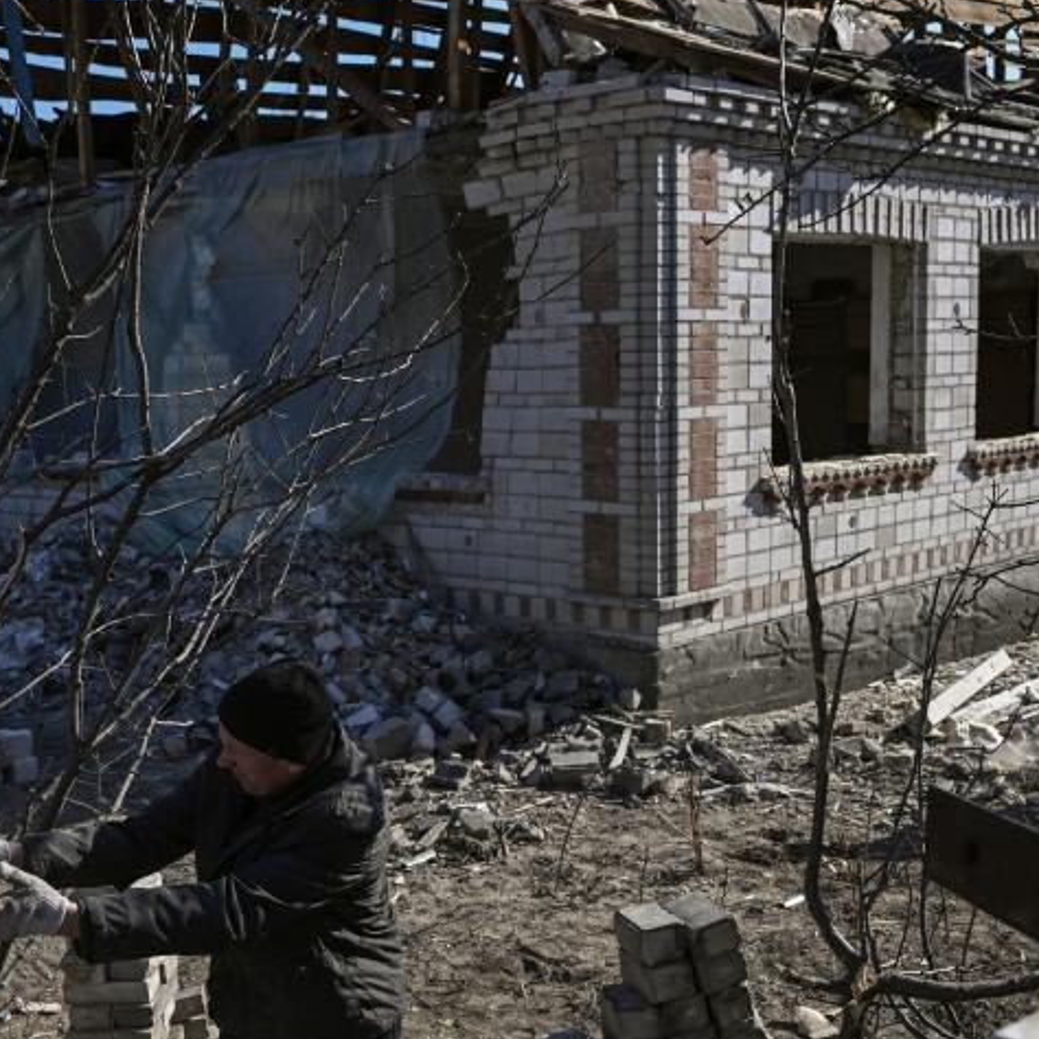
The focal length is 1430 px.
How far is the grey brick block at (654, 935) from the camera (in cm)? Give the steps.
Edge pixels: (614, 934), (686, 934)
Actual span ≈ 23.8 cm
Span in pixels = 686 - 614 = 72 px
Depth = focal length × actual span / span in pixels = 1430 × 23.8 / 72 = 472.7 cm
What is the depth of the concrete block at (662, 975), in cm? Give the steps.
Edge pixels: (621, 976), (695, 985)
Actual span ≈ 25.0 cm
Span in pixels = √((695 - 621)² + (985 - 976)²) = 75 px
Depth = focal length × actual span / span in pixels = 1430 × 25.0 / 75 = 476.7 cm
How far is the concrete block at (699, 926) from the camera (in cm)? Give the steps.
Edge pixels: (690, 895), (723, 954)
Actual span ≈ 22.3 cm
Span in pixels = √((723 - 690)² + (954 - 895)²) = 68 px
Depth = focal length × actual span / span in pixels = 1430 × 22.3 / 68 = 469.0 cm
